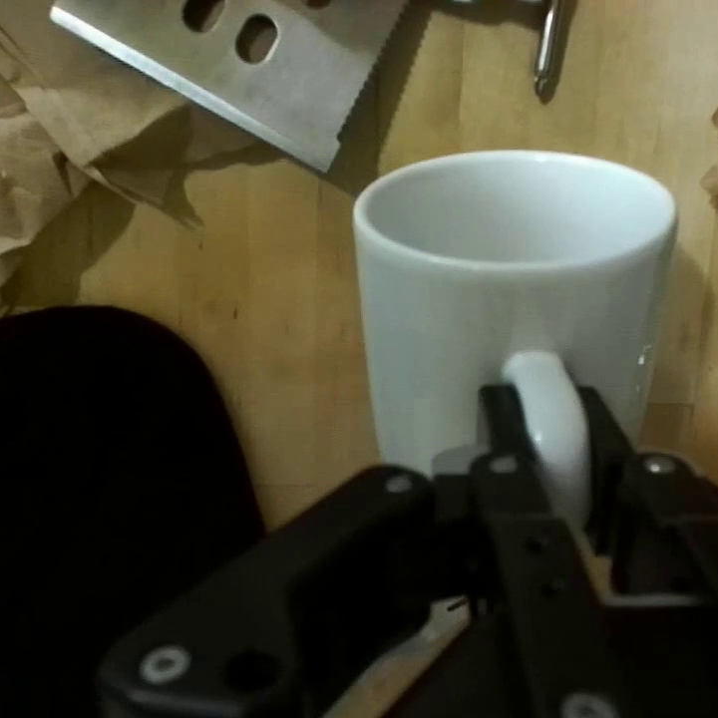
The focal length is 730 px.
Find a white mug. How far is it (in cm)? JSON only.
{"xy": [515, 237], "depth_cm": 20.6}
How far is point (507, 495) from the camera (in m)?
0.117
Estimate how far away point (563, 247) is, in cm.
20.3
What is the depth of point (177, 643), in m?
0.085
